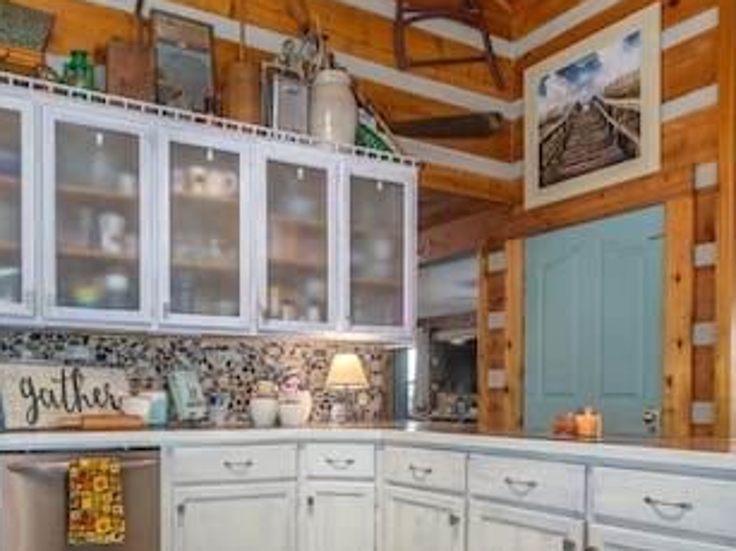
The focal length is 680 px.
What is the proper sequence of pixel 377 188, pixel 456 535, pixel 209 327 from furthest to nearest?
pixel 377 188, pixel 209 327, pixel 456 535

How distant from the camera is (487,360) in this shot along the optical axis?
4295mm

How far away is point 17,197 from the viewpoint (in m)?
2.51

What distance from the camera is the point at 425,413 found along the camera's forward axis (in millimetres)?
8205

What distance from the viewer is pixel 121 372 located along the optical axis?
115 inches

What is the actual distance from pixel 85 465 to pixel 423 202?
276 centimetres

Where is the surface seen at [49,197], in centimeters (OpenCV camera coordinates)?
(-125, -31, 256)

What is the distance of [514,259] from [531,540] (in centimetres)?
223

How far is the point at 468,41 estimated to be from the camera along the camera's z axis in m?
4.31

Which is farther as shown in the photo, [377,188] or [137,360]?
[377,188]

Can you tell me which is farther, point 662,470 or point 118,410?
point 118,410

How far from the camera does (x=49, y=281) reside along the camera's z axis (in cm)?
252

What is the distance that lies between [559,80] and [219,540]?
10.0 ft

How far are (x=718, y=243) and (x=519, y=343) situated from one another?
3.82ft

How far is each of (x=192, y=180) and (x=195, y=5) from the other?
0.95m

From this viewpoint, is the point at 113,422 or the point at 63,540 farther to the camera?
the point at 113,422

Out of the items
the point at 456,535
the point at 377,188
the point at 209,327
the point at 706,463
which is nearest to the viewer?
the point at 706,463

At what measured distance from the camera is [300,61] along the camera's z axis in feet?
11.6

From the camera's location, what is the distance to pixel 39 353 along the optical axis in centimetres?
273

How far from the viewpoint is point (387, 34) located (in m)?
4.00

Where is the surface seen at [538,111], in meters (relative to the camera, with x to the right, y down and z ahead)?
(0.91, -0.89, 4.21)

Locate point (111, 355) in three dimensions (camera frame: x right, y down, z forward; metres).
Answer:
(-1.17, 0.36, 2.93)

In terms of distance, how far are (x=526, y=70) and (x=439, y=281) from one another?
3.37m
